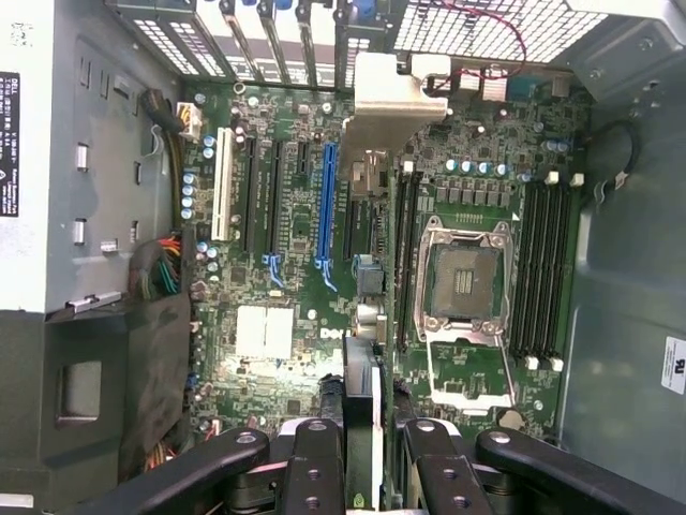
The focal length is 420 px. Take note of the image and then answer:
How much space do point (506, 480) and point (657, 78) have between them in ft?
0.858

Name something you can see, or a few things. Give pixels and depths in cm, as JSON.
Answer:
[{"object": "gpu", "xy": [364, 378], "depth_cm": 13.6}]

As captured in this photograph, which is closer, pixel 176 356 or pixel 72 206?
pixel 72 206

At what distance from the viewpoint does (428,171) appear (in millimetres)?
337

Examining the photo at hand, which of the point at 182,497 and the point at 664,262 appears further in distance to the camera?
the point at 664,262

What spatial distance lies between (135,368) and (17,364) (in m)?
0.057

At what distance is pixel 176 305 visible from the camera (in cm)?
29.3

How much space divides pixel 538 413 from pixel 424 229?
184 mm

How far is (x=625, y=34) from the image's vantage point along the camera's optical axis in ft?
0.766

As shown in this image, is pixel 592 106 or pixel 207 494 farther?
pixel 592 106

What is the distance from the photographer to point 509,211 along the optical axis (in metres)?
0.341

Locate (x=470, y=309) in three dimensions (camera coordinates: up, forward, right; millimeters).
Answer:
(-38, 343, 104)

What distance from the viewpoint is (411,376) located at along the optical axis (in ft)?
1.141

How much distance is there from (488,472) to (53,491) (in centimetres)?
22.1

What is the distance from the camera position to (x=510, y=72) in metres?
0.310

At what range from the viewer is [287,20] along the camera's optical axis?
0.749 ft

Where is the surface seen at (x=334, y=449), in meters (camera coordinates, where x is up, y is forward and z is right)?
(-0.041, 0.094, -0.002)

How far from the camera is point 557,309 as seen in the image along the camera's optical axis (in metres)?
0.345
